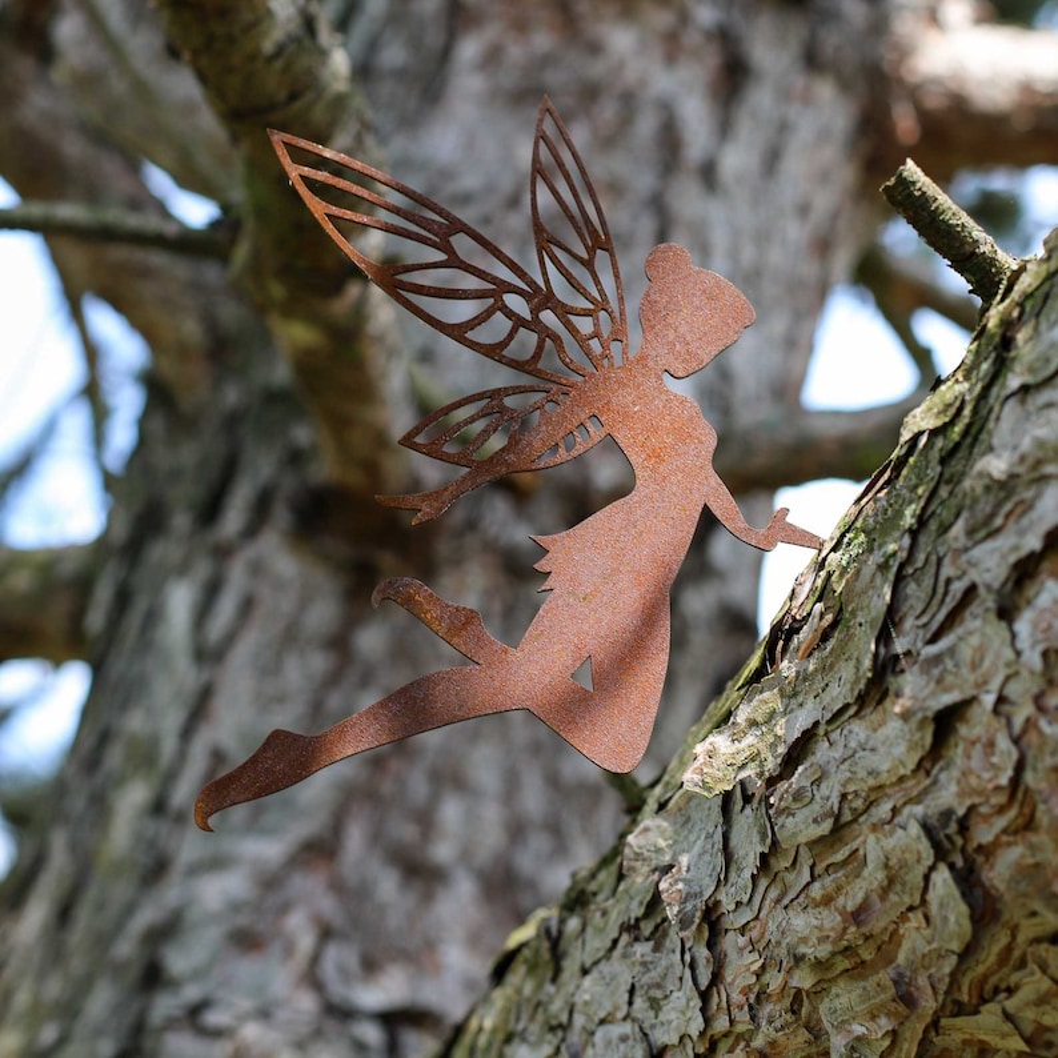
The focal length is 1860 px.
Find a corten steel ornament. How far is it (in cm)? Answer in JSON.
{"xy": [536, 435], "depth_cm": 57.0}
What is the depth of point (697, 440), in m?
0.579
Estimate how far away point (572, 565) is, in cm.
56.6
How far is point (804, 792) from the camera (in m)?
0.498
